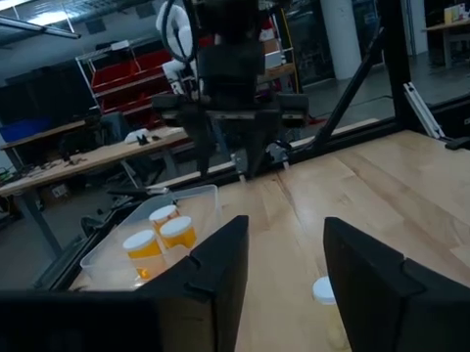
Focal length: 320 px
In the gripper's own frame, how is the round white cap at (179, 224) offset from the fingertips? left 13.1cm, down 15.9cm, forward 30.5cm
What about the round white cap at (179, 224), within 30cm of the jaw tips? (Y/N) N
